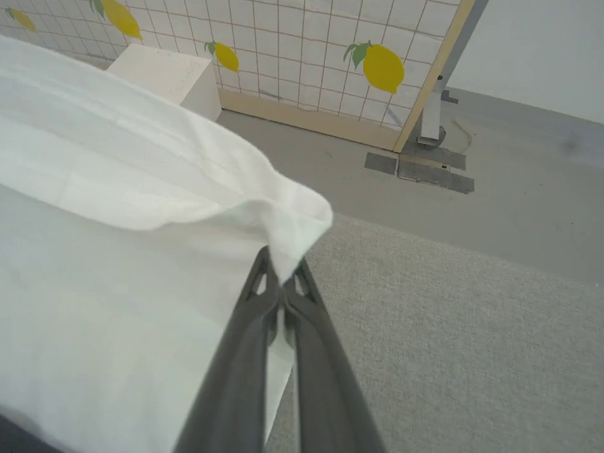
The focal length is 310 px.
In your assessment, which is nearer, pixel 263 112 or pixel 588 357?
pixel 588 357

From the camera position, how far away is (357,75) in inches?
24.81

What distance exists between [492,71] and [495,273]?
2.159 feet

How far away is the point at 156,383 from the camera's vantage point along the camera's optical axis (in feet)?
0.58

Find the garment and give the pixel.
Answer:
(54, 207)

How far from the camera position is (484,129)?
0.83m

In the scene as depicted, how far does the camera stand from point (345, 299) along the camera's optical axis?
8.96 inches

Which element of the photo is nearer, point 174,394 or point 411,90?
point 174,394

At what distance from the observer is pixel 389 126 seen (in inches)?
28.03

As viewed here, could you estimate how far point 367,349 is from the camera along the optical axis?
0.687ft

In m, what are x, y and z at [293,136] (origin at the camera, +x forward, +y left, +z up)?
(0.785, 0.022, 0.228)

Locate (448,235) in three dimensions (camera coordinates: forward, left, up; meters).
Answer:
(0.662, -0.298, -0.019)

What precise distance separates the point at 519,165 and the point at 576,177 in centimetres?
13.6

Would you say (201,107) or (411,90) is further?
(201,107)

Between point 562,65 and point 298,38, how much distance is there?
1.822 feet

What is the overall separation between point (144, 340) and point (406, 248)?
211 millimetres

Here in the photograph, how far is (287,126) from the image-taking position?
31.45 inches

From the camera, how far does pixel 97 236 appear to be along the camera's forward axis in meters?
0.22
